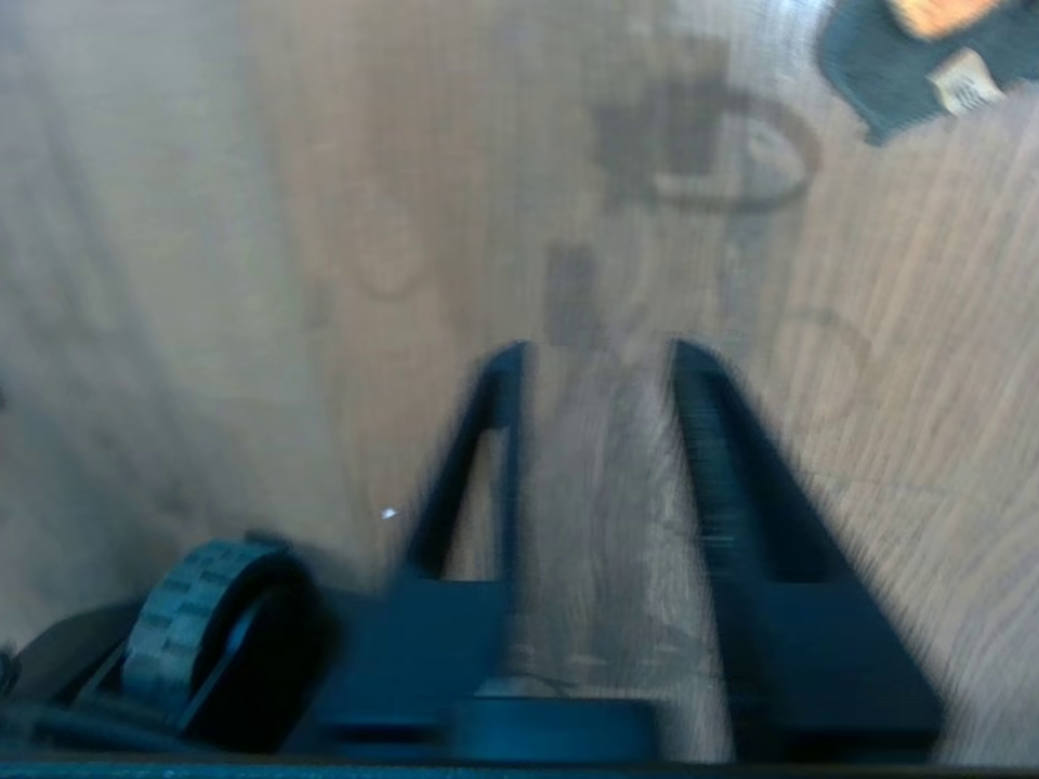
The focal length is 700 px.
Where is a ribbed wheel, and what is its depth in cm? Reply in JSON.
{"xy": [227, 571], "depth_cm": 47.5}
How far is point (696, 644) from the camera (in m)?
0.481
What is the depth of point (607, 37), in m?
0.295
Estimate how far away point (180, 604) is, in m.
0.454
